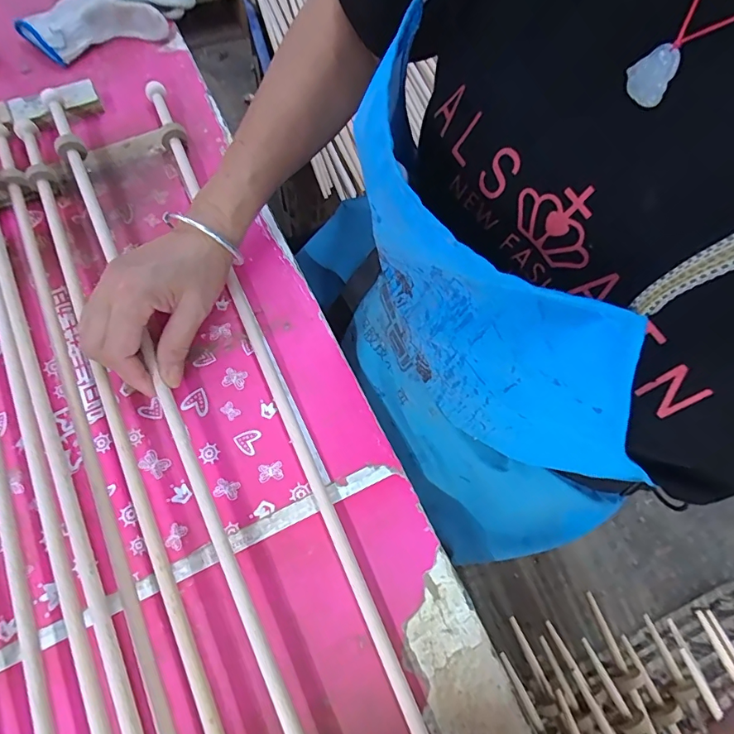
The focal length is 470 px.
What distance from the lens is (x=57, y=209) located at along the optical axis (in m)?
0.40

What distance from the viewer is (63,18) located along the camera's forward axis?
1.465ft

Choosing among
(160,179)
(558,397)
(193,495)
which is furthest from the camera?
(160,179)

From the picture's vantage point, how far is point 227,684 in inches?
12.14

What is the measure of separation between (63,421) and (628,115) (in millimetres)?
402

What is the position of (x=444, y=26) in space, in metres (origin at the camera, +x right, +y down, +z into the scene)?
(0.035, -0.153, 0.208)

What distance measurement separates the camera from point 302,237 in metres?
1.00

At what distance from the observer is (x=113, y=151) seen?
436mm

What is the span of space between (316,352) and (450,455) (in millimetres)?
136

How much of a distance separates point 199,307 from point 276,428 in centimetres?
11.0

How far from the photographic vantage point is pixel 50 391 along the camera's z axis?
0.36 m

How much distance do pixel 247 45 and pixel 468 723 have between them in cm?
158.3

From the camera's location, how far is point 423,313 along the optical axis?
0.952 feet

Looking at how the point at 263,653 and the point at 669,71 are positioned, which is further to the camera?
the point at 263,653

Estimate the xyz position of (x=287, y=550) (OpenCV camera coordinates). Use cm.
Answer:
(-5.8, 13.3, 33.9)

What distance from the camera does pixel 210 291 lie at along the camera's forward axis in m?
0.34

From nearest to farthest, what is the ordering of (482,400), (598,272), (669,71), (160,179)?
(669,71) < (598,272) < (482,400) < (160,179)

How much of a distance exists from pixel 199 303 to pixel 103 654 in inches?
9.73

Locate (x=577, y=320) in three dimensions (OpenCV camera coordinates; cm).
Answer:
(7.8, -1.8, 17.9)

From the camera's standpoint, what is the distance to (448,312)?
0.27 metres

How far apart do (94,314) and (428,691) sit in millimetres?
341

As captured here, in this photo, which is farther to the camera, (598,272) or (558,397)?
(558,397)

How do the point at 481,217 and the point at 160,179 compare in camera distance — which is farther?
the point at 160,179
